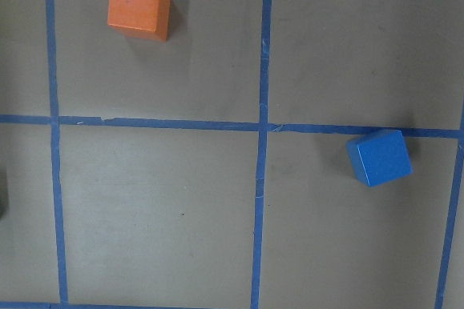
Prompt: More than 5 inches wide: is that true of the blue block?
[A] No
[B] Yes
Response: A

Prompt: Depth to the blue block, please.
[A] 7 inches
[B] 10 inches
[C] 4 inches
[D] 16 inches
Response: D

